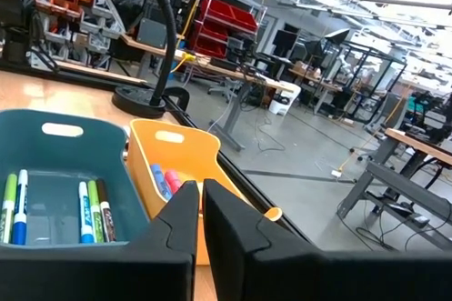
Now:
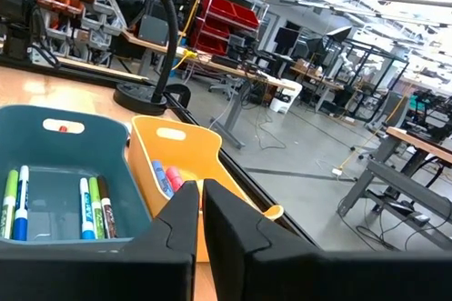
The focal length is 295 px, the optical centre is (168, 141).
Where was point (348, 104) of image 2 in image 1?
[347, 105]
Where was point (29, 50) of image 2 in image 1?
[28, 54]
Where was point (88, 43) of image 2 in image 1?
[87, 46]
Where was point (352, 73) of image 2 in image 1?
[350, 75]
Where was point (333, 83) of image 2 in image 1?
[331, 85]
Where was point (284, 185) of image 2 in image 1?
[283, 187]
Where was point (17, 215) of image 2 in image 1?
[16, 219]
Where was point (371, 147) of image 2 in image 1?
[370, 149]
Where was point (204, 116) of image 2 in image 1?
[203, 119]
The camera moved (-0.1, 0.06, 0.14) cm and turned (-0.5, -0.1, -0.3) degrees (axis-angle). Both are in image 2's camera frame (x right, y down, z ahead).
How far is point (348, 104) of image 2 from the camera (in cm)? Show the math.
Same point in image 1: (347, 105)
Lens distortion: small
Corrected for the turn = (347, 105) rotated by (0.5, 0.1, 0.3) degrees = (348, 103)
Shift in y = 103 - 104 = -1 px, too small to triangulate
Estimated depth ≈ 501.9 cm
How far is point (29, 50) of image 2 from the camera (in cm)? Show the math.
Same point in image 1: (28, 54)
Lens distortion: small
Corrected for the turn = (28, 54) rotated by (0.5, 0.1, 0.3) degrees = (29, 51)
Shift in y = 51 - 50 = 1 px, too small to triangulate
Estimated depth ≈ 68.7 cm
